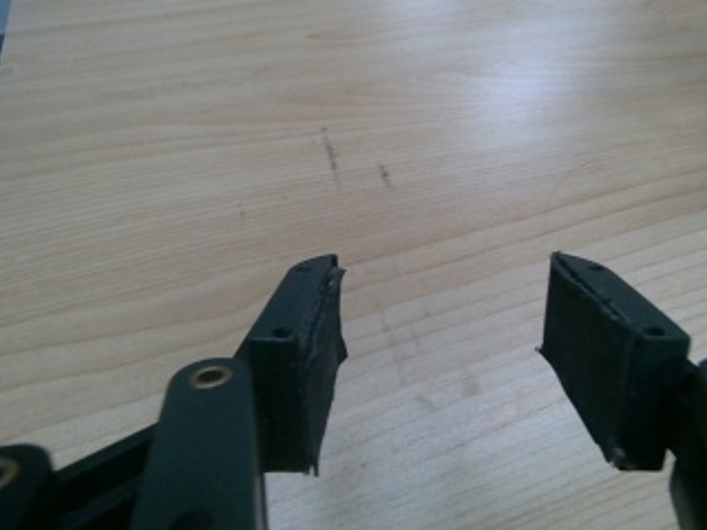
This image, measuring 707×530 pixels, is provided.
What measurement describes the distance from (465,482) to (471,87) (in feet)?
0.63

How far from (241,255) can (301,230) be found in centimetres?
2.5

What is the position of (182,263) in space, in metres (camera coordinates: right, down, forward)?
(-0.064, 0.000, 0.184)

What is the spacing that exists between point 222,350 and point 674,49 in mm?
297

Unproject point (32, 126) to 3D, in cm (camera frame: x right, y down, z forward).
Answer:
(-14.7, -6.3, 23.0)

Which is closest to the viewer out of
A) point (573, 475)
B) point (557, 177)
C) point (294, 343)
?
point (294, 343)

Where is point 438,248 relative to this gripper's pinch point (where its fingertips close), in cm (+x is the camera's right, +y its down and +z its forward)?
(1.4, -1.3, 7.4)

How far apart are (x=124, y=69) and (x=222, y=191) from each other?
10.7 centimetres

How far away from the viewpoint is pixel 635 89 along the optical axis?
0.796ft

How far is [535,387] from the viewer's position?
152mm

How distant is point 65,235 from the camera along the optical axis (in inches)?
7.60

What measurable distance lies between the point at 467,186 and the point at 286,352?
0.495 ft

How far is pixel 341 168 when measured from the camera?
211 millimetres

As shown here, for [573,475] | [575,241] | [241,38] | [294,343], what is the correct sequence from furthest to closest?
[241,38] → [575,241] → [573,475] → [294,343]

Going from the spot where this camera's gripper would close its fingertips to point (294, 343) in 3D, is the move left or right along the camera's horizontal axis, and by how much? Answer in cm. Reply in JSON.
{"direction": "left", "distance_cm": 2.8}

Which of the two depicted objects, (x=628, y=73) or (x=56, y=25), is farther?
(x=56, y=25)

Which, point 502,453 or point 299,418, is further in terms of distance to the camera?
point 502,453

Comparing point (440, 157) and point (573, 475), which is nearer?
point (573, 475)

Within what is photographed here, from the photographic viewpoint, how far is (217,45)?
0.27 meters

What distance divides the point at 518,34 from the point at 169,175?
0.688ft

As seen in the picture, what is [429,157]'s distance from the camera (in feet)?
0.70

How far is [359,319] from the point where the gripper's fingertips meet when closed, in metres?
0.06

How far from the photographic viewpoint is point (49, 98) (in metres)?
0.24

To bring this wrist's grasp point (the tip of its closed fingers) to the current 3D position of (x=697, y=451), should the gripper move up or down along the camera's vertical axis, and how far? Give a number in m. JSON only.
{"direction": "down", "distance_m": 0.020}

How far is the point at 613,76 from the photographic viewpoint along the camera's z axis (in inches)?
9.83

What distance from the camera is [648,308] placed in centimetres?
7.4

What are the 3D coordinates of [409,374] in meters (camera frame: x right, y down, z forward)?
(0.019, 0.036, 0.156)
